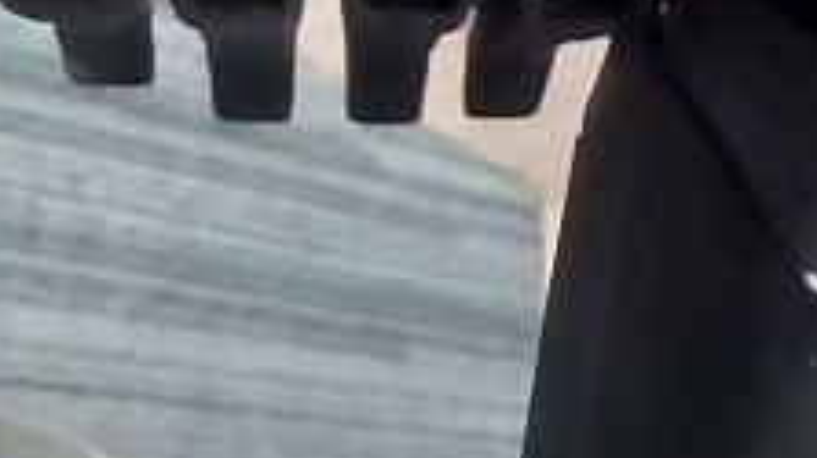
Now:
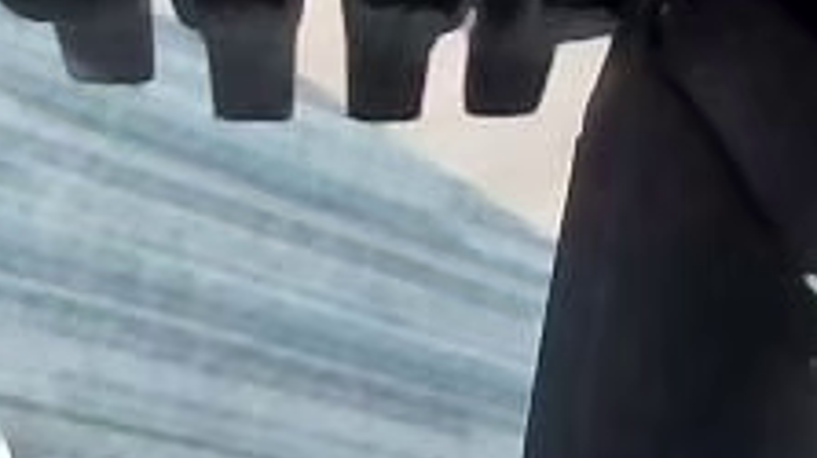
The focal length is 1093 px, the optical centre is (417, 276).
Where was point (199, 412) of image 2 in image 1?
[123, 361]
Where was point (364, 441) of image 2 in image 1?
[300, 375]
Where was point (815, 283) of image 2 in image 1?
on the gripper
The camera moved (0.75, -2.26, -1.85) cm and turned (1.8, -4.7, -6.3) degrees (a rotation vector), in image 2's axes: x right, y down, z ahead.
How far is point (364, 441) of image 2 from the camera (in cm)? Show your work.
Match in image 1: (300, 375)
Lens distortion: small
Corrected for the turn = (300, 375) rotated by (-1.8, 4.7, 6.3) degrees = (378, 400)
Disparity in y = 400 - 441 = -41 px
Pixels from centre = 400 - 276 = 124 px
Depth = (focal length * move down - pixels from centre * move ahead) / disparity = (1093 * (-2.26) - 124 * (-1.85)) / (-41) = (-2470.18 - (-229.4)) / (-41) = -2240.78 / (-41) = 54.7 cm
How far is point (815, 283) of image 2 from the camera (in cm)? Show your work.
Match in image 1: it moves with the camera, so can't triangulate
Estimated depth ≈ 4.4 cm
